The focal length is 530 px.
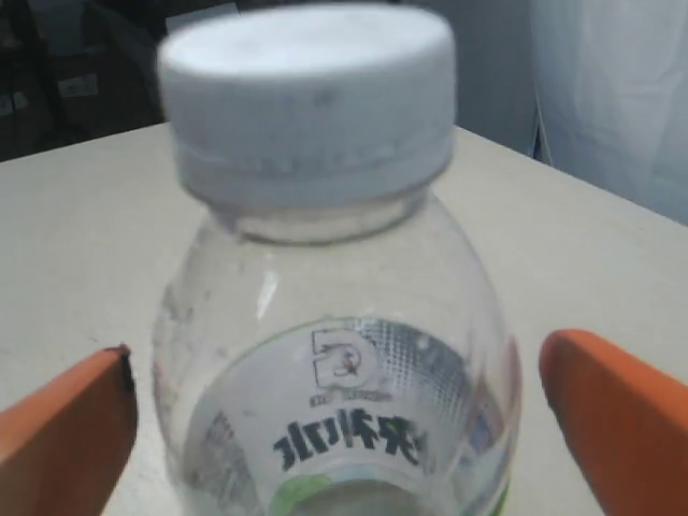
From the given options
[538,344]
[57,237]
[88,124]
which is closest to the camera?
[538,344]

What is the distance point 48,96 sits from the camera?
1.26 m

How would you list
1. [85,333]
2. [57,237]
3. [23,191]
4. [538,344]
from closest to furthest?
1. [538,344]
2. [85,333]
3. [57,237]
4. [23,191]

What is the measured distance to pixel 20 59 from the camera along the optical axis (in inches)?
51.17

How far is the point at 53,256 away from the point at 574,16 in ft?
1.72

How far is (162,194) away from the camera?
519 mm

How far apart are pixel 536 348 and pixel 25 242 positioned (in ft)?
1.36

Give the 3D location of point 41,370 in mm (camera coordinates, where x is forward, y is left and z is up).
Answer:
(327, 184, -82)

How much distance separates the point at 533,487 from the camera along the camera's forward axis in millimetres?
245

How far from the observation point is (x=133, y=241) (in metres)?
0.45

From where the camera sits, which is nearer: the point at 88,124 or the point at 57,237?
the point at 57,237

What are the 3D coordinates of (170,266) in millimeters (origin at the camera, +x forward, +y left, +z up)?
(414, 134, -23)

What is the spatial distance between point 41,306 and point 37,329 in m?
0.03

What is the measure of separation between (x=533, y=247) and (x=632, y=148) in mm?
186

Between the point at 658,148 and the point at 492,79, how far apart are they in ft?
1.13

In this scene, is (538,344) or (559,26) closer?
(538,344)

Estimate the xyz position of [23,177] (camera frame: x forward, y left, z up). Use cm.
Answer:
(56.5, 33.7, 6.2)

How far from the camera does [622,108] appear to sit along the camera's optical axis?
0.50 metres

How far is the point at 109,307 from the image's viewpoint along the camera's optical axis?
0.37 meters

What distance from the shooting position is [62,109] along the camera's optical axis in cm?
128.0

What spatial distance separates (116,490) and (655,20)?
520 millimetres

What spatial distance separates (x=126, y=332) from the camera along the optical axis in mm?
351

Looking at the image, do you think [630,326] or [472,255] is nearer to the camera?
[630,326]
